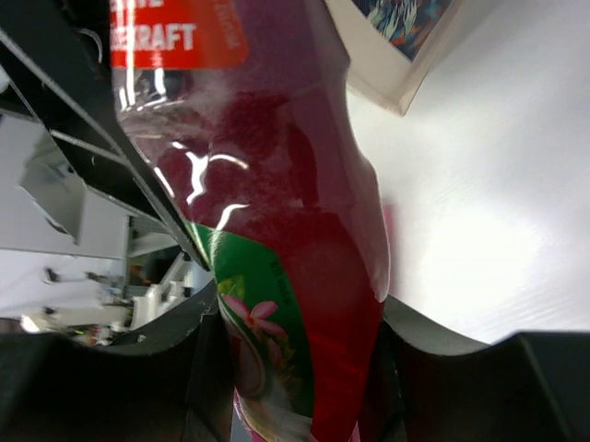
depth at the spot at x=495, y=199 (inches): 12.1
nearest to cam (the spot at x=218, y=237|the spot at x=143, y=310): spot at x=218, y=237
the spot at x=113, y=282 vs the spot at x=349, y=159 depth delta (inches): 90.5
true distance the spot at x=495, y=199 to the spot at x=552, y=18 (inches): 6.0
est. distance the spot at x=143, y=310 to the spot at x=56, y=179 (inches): 18.0
